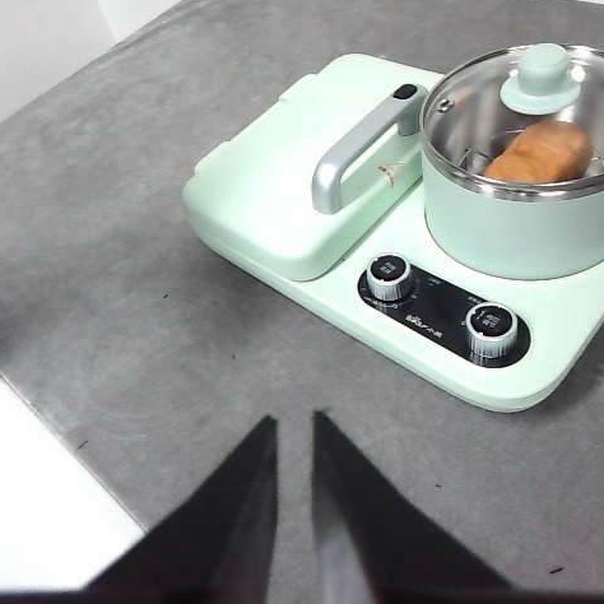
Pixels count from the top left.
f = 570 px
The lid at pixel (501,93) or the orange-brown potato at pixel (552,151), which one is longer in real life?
The lid
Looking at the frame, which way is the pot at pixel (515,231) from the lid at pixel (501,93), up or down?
Down
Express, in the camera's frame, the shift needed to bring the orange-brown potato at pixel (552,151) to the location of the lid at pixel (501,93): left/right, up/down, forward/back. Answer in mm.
Left by 30 millimeters / up by 41 millimeters / forward by 9 millimeters
